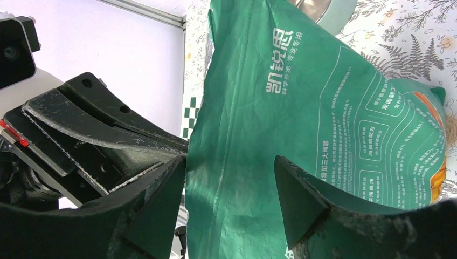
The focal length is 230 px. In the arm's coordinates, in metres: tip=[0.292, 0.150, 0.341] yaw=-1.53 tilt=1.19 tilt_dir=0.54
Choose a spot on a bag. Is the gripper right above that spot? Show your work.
Bag: pixel (302, 103)
Where the gripper would land: (395, 152)
Offset right in the picture ≈ 0.037 m (measured in the arm's xy plane; from this camera angle, the point appears left of the landing spot)
Offset up in the picture ≈ 0.035 m
Picture right, in the arm's axes = (cos(yaw), sin(yaw)) = (cos(-1.53), sin(-1.53)) = (0.041, -0.999)
Picture up, in the arm's axes = (-sin(yaw), cos(yaw)) = (0.999, 0.041)
Move = offset right × picture right + offset up × picture up = 0.037 × (0.041, -0.999) + 0.035 × (0.999, 0.041) = (0.036, -0.036) m
Target = tip + move = (0.292, 0.150) + (0.036, -0.036) = (0.328, 0.114) m
Distance to move = √(0.036² + (-0.036)²) = 0.051 m
Lined up (within 0.02 m)? 0.051 ≥ 0.02, so no
